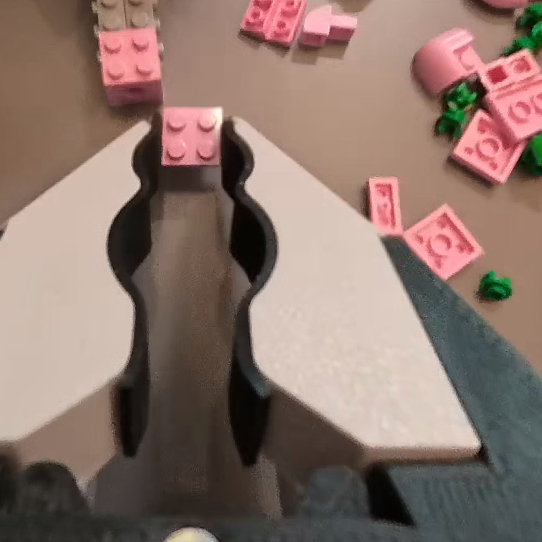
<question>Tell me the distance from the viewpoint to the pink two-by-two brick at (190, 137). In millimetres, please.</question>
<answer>147 millimetres.</answer>
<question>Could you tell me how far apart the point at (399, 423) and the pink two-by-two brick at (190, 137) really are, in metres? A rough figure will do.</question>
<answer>0.10 metres.</answer>
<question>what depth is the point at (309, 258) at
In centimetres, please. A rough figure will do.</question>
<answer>9 centimetres.</answer>
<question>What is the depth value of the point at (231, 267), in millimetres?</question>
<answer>160 millimetres.</answer>
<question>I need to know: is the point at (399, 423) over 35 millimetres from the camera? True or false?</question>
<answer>True.</answer>
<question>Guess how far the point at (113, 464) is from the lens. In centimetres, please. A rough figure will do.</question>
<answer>15 centimetres.</answer>
